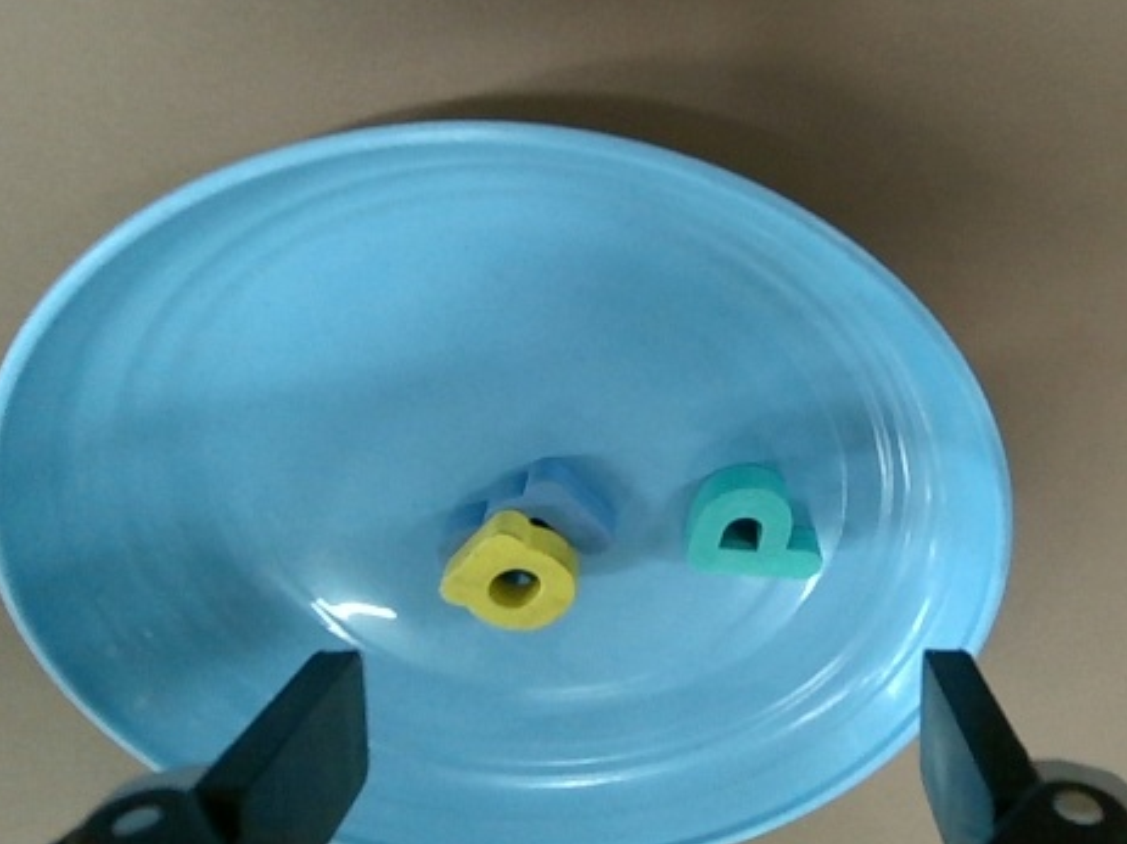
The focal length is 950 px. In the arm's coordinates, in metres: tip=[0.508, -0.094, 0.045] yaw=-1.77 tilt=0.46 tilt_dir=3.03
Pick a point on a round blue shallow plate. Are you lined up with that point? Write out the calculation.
Round blue shallow plate: at (273, 395)
Going straight down, the gripper lands at: (647, 493)
Error right in the image ~ -0.072 m
Error up in the image ~ 0.029 m
Image right, in the arm's axes = (cos(yaw), sin(yaw)) = (cos(-1.77), sin(-1.77)) = (-0.198, -0.980)
Image up, in the arm's axes = (-sin(yaw), cos(yaw)) = (0.980, -0.198)
Move = error right * image right + error up * image up = -0.072 * (-0.198, -0.980) + 0.029 * (0.980, -0.198) = (0.043, 0.065) m
Goal = tip + move = (0.508, -0.094) + (0.043, 0.065) = (0.551, -0.029) m
Length of the move = sqrt(0.043**2 + 0.065**2) = 0.078 m
Lined up (within 0.02 m)? 0.078 >= 0.02, so no
